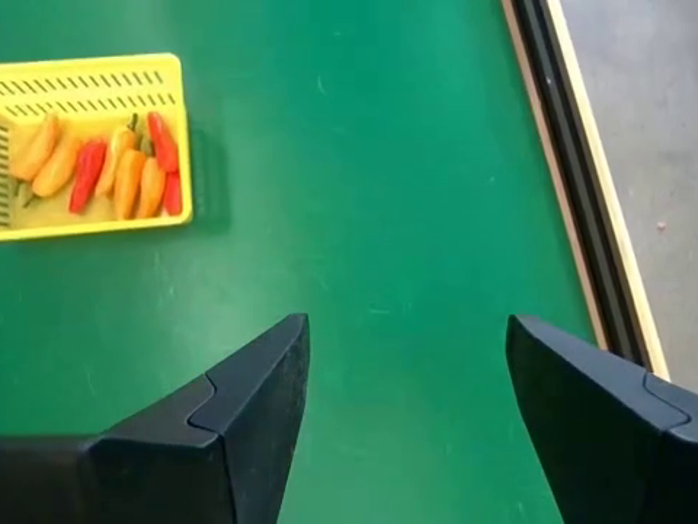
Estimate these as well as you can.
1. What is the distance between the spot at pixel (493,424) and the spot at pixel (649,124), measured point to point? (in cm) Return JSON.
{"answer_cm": 132.8}
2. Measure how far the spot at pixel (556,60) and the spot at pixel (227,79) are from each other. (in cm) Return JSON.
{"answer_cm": 26.3}
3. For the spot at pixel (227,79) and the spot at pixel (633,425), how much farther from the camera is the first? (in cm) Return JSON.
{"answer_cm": 31.5}
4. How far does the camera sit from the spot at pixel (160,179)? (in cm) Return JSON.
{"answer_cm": 35.1}
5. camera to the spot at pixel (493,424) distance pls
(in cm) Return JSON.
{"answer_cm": 34.7}
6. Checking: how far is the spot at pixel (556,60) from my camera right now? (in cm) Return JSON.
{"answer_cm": 36.8}
